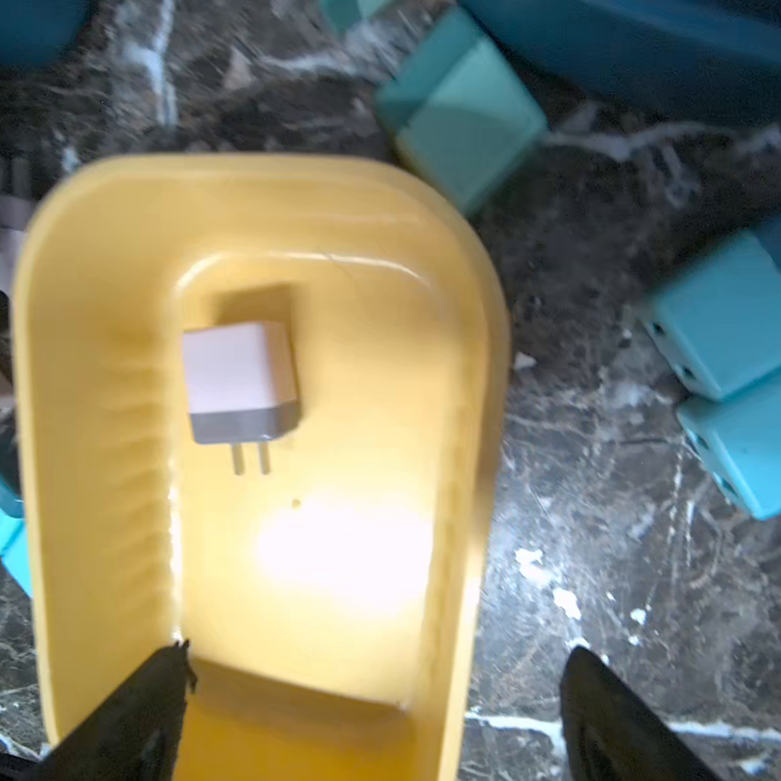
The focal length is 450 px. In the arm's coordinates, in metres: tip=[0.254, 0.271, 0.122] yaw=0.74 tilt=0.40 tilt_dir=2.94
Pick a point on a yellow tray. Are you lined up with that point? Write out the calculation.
Yellow tray: pixel (311, 568)
Going straight down, the gripper lands at: (431, 494)
Gap right in the picture: about -0.056 m
Gap up in the picture: about -0.039 m
Picture right, in the arm's axes = (cos(yaw), sin(yaw)) = (cos(0.74), sin(0.74)) = (0.738, 0.674)
Picture up, in the arm's axes = (-sin(yaw), cos(yaw)) = (-0.674, 0.738)
Move = gap right * picture right + gap up * picture up = -0.056 * (0.738, 0.674) + (-0.039) * (-0.674, 0.738) = (-0.015, -0.067) m
New position = tip + move = (0.254, 0.271) + (-0.015, -0.067) = (0.239, 0.204) m
Distance to move = sqrt((-0.015)^2 + (-0.067)^2) = 0.069 m
Lined up (within 0.02 m)? 0.069 >= 0.02, so no
